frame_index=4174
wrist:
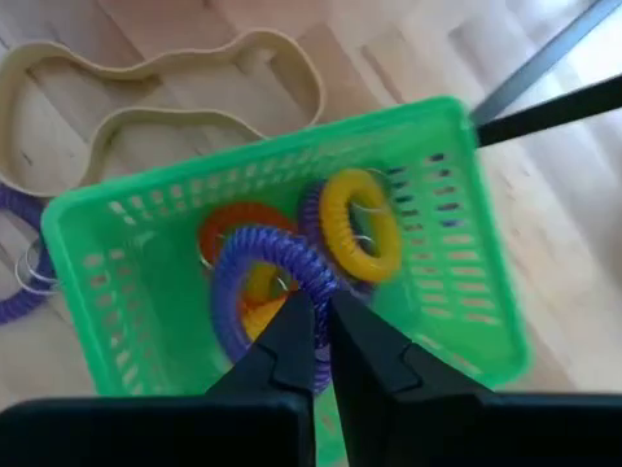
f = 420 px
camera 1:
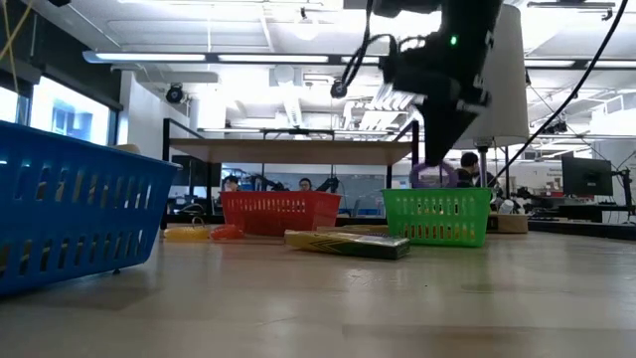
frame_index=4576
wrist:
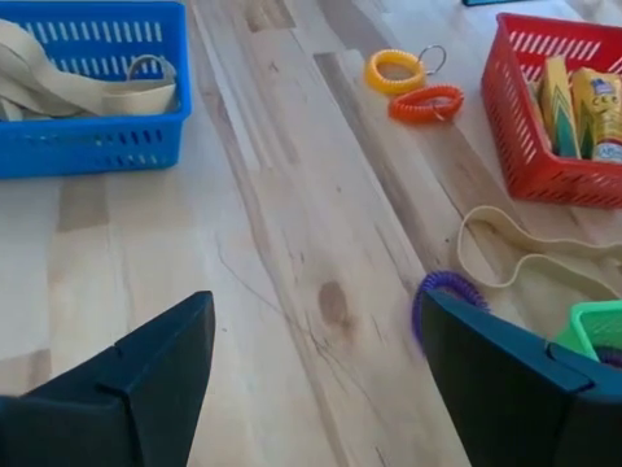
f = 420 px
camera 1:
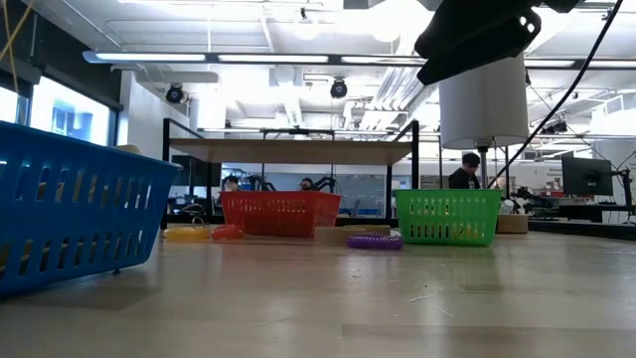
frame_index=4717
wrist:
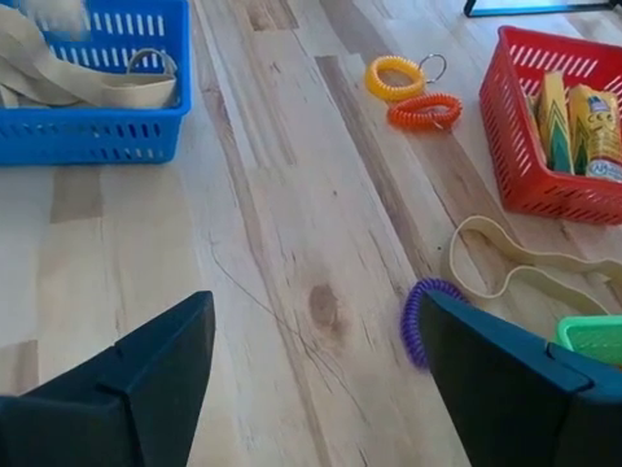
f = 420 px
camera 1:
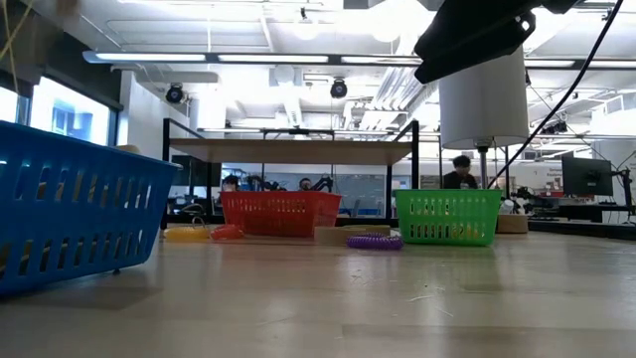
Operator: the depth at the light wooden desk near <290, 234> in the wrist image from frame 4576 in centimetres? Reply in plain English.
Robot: The estimated depth of the light wooden desk near <290, 234> in the wrist image from frame 4576 from the camera is 27.0 centimetres.
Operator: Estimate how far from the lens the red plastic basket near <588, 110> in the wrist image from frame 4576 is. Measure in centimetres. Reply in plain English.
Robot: The red plastic basket near <588, 110> in the wrist image from frame 4576 sits 31.1 centimetres from the camera.
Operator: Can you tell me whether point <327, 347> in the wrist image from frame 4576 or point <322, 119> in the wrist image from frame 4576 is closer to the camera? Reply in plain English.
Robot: Depth-wise, of point <327, 347> in the wrist image from frame 4576 and point <322, 119> in the wrist image from frame 4576, the nearer is point <327, 347> in the wrist image from frame 4576.
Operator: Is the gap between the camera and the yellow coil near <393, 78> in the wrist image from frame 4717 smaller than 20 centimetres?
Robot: No.
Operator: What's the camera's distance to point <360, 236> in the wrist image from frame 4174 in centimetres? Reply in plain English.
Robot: Point <360, 236> in the wrist image from frame 4174 appears at a camera distance of 19.2 centimetres.
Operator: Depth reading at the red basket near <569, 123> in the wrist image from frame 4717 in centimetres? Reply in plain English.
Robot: Along the camera's viewing axis, the red basket near <569, 123> in the wrist image from frame 4717 is 32.1 centimetres out.
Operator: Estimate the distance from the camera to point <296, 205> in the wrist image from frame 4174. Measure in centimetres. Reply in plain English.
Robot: From the look of it, point <296, 205> in the wrist image from frame 4174 is 18.9 centimetres from the camera.
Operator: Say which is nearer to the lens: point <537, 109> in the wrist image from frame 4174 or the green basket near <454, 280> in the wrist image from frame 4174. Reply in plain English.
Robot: Between point <537, 109> in the wrist image from frame 4174 and the green basket near <454, 280> in the wrist image from frame 4174, the one that comes first in depth is point <537, 109> in the wrist image from frame 4174.
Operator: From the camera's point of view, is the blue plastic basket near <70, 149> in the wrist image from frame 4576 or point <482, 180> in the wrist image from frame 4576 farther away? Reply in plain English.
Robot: Of point <482, 180> in the wrist image from frame 4576 and the blue plastic basket near <70, 149> in the wrist image from frame 4576, the one with the larger depth is point <482, 180> in the wrist image from frame 4576.
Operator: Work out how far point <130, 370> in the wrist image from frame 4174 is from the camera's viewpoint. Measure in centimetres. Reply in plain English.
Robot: The camera is separated from point <130, 370> in the wrist image from frame 4174 by 14.4 centimetres.
